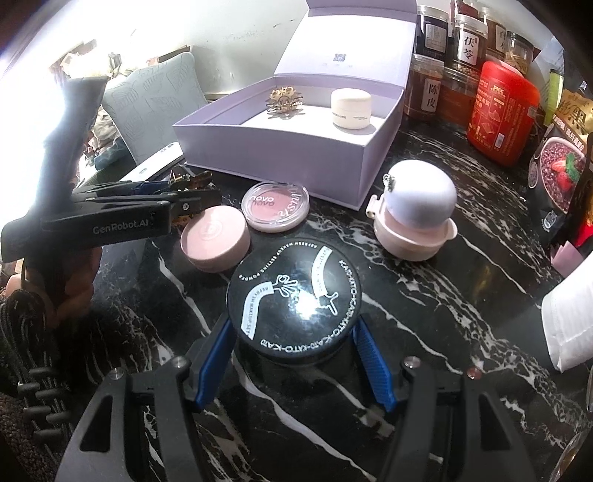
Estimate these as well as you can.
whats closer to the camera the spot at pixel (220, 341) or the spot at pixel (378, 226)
The spot at pixel (220, 341)
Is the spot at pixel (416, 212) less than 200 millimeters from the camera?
Yep
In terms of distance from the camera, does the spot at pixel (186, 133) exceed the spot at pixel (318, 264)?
Yep
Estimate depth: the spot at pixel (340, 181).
Approximately 167 millimeters
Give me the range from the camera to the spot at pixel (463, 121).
Approximately 254 millimeters
